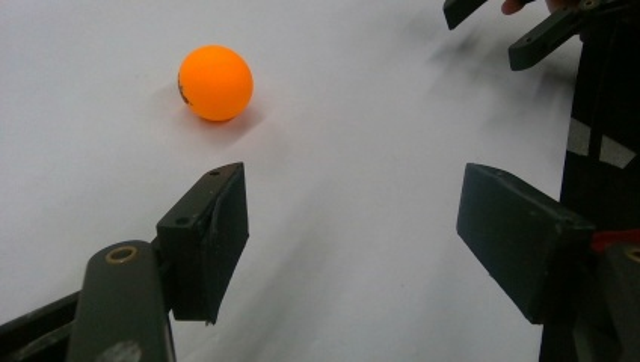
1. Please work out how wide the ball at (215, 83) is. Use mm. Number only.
38
